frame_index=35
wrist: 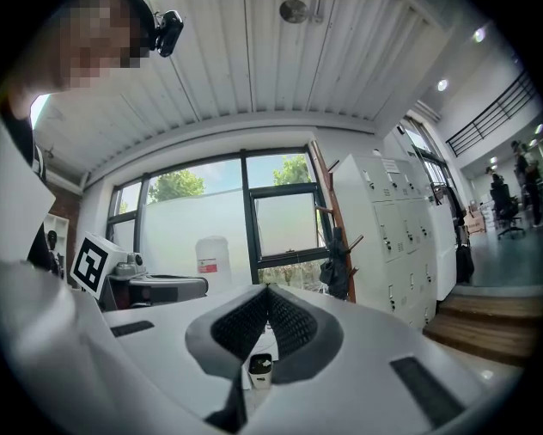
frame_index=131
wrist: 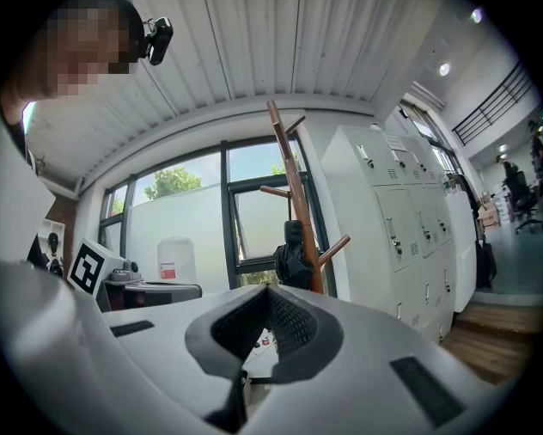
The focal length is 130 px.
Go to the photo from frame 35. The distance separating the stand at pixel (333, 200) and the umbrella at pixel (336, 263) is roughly 27.4 centimeters.
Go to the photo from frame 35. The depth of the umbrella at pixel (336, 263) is 46.7 centimeters.
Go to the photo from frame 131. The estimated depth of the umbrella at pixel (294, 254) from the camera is 24.3 centimeters.
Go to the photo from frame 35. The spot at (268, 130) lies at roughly 145.8 centimeters from the camera.
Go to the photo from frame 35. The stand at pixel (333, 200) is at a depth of 55.3 centimeters.
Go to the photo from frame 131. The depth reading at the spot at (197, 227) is 126.3 centimeters.
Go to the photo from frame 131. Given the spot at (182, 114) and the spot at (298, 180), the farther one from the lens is the spot at (182, 114).
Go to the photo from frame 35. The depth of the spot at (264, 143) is 163.4 centimeters.
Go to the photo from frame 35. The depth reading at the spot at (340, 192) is 117.2 centimeters.
